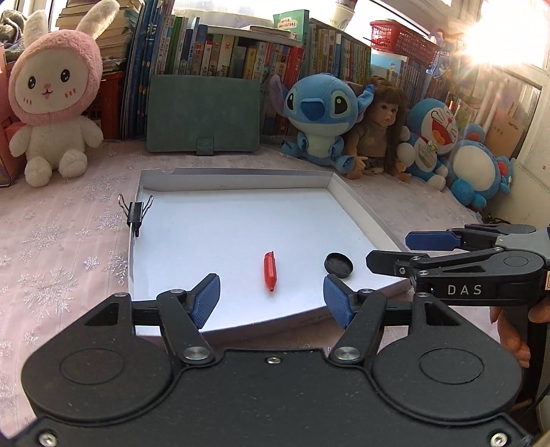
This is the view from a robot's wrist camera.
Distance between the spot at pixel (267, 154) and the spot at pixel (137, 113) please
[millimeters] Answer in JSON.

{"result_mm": 282}

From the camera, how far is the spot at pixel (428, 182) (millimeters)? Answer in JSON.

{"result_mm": 606}

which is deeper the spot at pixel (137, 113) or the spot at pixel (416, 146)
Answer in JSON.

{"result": "spot at pixel (416, 146)"}

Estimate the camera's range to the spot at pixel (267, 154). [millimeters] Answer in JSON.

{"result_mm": 511}

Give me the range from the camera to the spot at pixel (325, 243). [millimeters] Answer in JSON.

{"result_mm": 318}

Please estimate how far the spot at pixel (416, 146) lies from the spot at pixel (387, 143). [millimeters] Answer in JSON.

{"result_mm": 101}

